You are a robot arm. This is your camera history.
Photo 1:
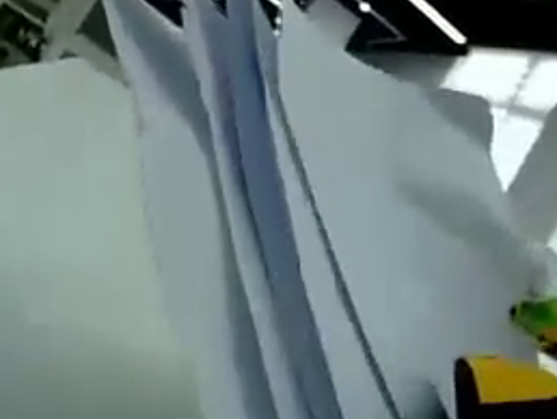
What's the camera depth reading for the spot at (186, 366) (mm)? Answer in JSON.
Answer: {"estimate_mm": 249}
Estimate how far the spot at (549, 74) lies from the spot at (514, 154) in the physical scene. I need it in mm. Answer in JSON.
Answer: {"estimate_mm": 853}
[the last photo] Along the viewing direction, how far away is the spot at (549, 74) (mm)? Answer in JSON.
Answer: {"estimate_mm": 3372}
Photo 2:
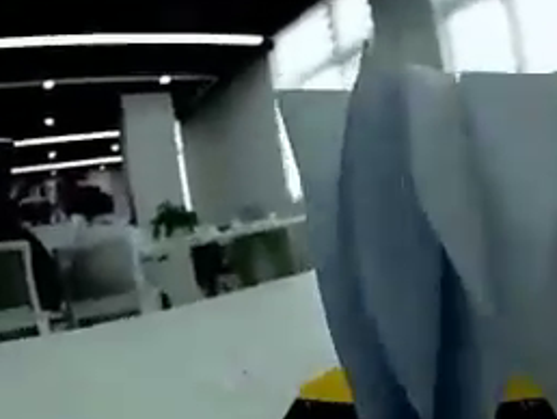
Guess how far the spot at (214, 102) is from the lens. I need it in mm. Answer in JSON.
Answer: {"estimate_mm": 6473}
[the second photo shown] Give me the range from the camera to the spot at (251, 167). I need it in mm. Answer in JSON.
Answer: {"estimate_mm": 5743}
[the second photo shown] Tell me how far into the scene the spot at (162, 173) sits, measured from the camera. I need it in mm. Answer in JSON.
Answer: {"estimate_mm": 5950}
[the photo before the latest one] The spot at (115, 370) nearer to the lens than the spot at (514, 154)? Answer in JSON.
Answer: {"estimate": true}
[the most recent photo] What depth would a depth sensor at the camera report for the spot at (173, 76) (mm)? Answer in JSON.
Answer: {"estimate_mm": 5645}
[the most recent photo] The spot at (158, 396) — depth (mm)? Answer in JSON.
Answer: {"estimate_mm": 516}
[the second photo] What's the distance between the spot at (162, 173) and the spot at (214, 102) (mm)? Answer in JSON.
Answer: {"estimate_mm": 1335}
